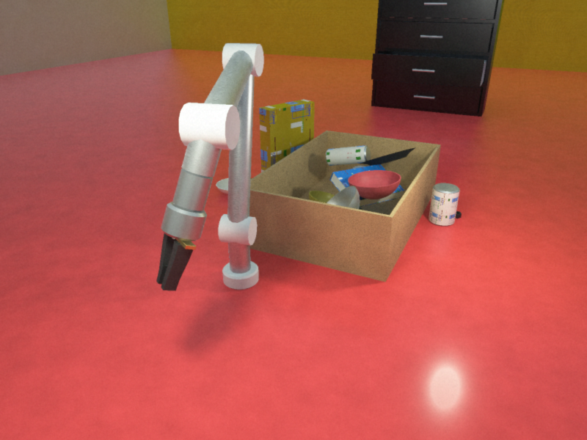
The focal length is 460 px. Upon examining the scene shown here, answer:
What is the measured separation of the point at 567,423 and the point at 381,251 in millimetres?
477

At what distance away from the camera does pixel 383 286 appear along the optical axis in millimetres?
1084

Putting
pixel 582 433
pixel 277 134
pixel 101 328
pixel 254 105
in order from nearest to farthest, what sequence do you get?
pixel 582 433
pixel 101 328
pixel 277 134
pixel 254 105

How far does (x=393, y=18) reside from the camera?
99.79 inches

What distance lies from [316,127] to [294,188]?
0.94 meters

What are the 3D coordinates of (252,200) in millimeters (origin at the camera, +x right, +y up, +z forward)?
(-103, 49, 1176)

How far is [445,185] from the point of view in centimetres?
135.0

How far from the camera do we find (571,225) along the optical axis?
1363 mm

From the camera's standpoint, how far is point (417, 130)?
2.29m

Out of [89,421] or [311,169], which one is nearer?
[89,421]

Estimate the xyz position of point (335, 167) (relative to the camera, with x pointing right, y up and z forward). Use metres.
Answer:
(0.154, 0.192, 1.699)

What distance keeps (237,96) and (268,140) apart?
0.74 metres

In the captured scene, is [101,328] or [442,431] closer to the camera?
[442,431]

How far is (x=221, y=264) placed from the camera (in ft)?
3.85

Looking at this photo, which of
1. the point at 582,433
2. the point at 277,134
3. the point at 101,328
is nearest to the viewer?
the point at 582,433

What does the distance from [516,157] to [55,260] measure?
5.694 feet

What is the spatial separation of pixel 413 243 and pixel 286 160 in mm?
443

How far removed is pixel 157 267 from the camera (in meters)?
1.16

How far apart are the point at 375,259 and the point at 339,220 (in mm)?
125

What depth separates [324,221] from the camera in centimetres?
110.6

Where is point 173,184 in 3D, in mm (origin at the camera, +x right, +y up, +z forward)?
(-428, 127, 1659)

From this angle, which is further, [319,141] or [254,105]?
[254,105]

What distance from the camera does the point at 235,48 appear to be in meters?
0.94
